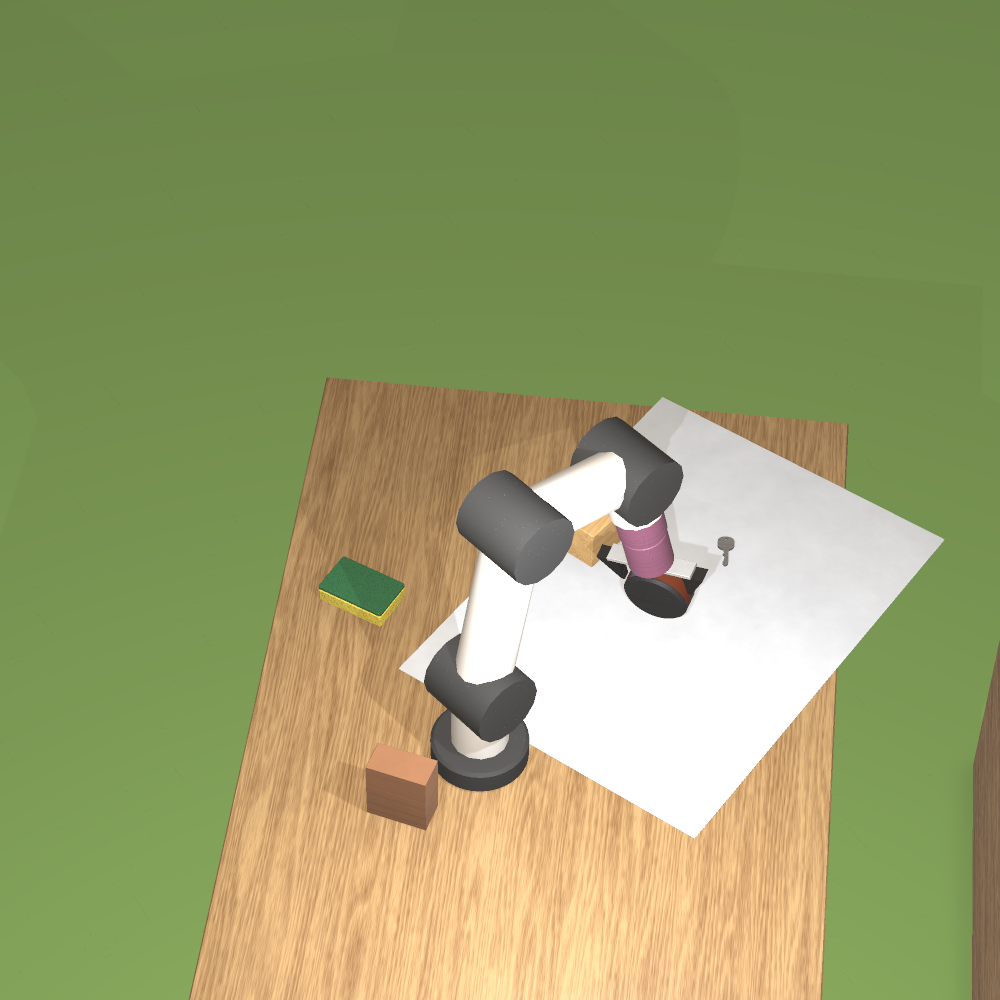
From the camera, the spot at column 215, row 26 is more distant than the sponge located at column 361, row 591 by 7 ft.
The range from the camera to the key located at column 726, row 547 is 12 ft.
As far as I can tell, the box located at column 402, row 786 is 11 ft from the camera.
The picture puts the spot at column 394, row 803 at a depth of 11 ft.
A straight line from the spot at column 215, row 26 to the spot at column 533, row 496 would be 9 ft long.
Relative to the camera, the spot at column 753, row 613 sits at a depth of 12 ft.
